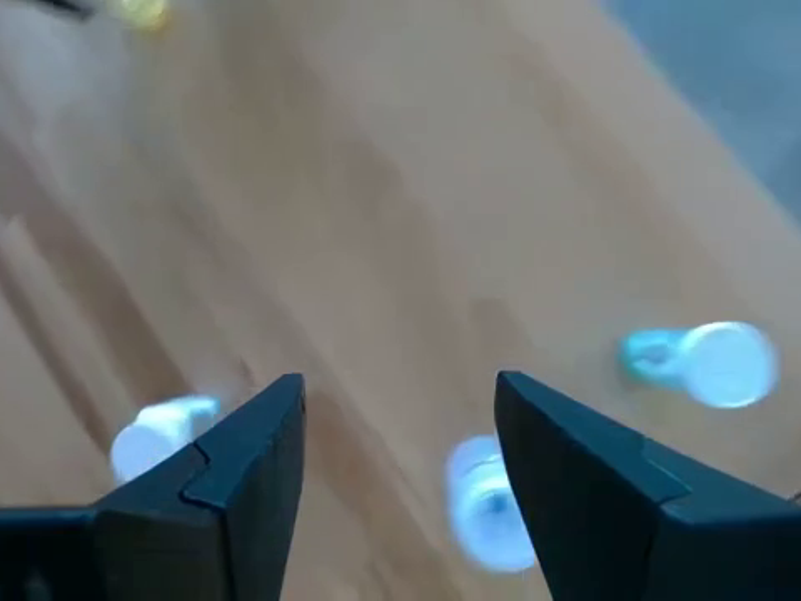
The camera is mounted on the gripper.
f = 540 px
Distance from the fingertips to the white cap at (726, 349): 12.0 centimetres.
